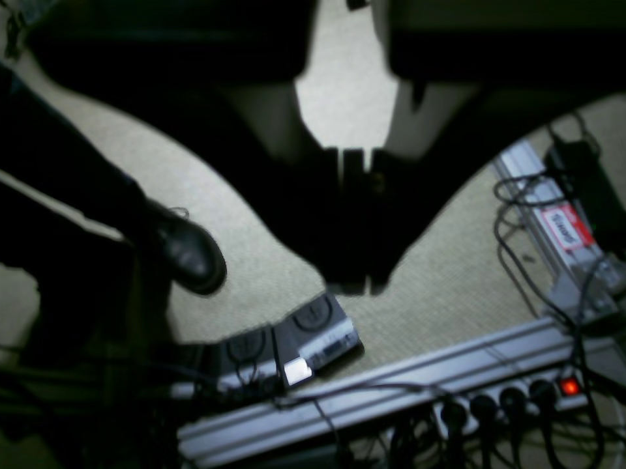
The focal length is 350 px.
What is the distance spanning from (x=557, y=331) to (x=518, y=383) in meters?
0.096

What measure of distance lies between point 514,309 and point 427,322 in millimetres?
146

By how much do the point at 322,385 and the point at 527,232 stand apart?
0.455 m

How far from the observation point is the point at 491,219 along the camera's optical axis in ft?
2.106

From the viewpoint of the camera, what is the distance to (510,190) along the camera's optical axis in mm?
644

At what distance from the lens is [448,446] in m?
0.467

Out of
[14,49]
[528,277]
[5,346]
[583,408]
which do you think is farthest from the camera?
[14,49]

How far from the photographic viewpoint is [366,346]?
1.940 feet

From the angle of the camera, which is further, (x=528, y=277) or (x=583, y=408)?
(x=528, y=277)

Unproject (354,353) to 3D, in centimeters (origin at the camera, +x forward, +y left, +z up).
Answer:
(59.1, -7.1, -20.5)

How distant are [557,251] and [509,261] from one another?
75 millimetres

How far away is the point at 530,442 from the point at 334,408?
0.270 m

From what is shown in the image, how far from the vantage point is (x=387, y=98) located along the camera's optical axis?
0.858 metres

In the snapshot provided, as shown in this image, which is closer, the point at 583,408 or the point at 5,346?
the point at 583,408

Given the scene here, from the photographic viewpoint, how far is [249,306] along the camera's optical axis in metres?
0.687

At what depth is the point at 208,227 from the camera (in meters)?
0.803

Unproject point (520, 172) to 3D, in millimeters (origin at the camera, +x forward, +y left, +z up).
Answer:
(648, -404, 122)

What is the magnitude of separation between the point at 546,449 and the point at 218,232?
2.264 feet

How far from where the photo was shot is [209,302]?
0.714 metres

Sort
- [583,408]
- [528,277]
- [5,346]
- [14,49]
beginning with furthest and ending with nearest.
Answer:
[14,49] → [5,346] → [528,277] → [583,408]

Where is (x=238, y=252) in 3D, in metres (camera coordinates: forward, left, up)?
(0.751, 0.157, -0.038)

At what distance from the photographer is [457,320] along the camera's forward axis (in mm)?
574

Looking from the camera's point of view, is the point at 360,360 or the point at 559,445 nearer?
the point at 559,445
